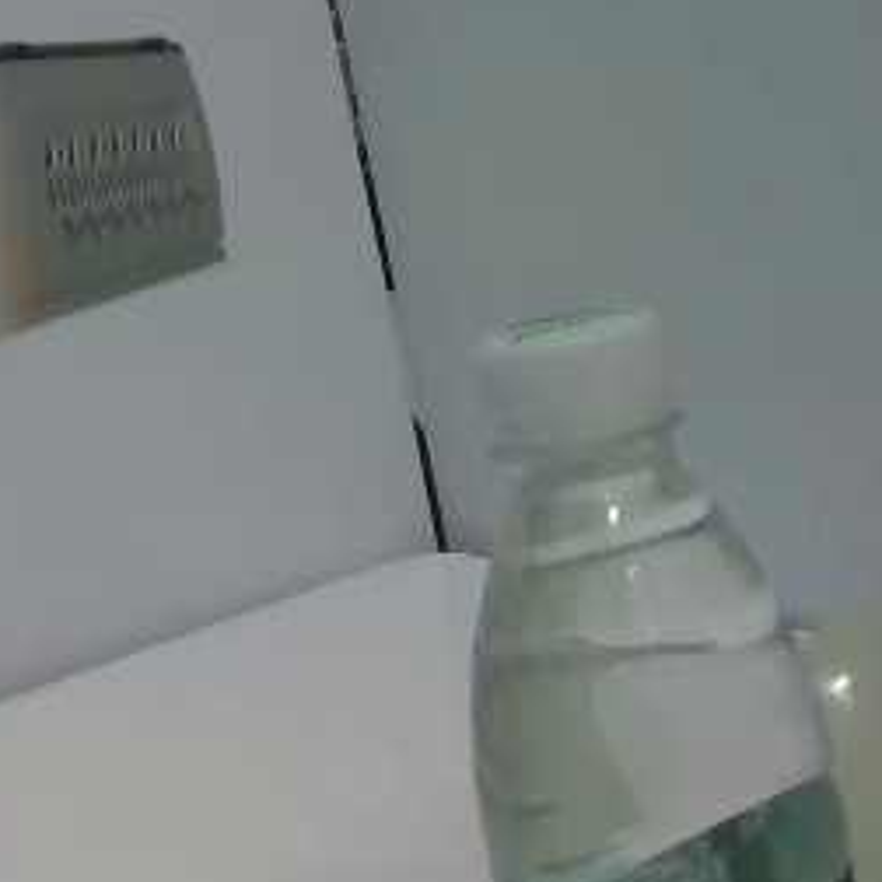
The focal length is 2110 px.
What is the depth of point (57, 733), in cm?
78.5
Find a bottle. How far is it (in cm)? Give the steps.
Pixel: (642, 722)
Opposite edges: (475, 678), (786, 626)
Size in pixels = √((786 - 475)² + (678 - 626)²) = 315 px
True size ≈ 5.2 cm
Distance = focal length · true size / size in pixels = 2110 · 5.2 / 315 = 34.8 cm
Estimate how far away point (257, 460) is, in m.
0.911
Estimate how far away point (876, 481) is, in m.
0.688
